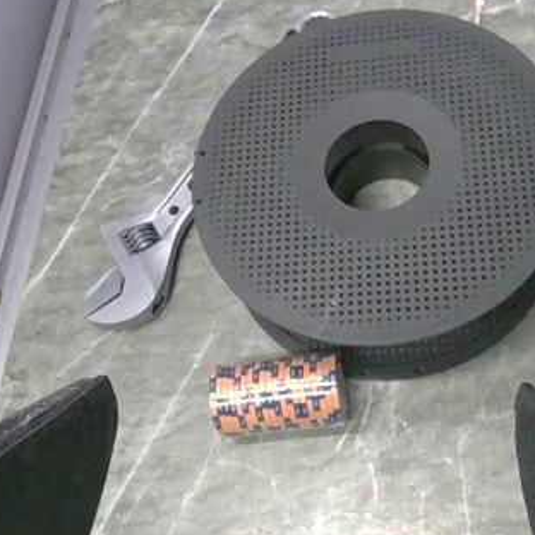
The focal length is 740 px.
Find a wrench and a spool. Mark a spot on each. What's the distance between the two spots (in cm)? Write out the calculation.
Wrench: at (148, 254), depth ≈ 45.1 cm
Spool: at (381, 187), depth ≈ 44.7 cm
Gap across the image ≈ 14.7 cm
Depth gap = 45.1 - 44.7 = 0.4 cm
Straight-line distance = sqrt(gap across the image^2 + depth gap^2) = sqrt(14.7^2 + 0.4^2) = 14.7 cm
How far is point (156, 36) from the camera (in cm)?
52.7
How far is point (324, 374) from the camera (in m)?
0.38
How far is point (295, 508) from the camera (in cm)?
39.7
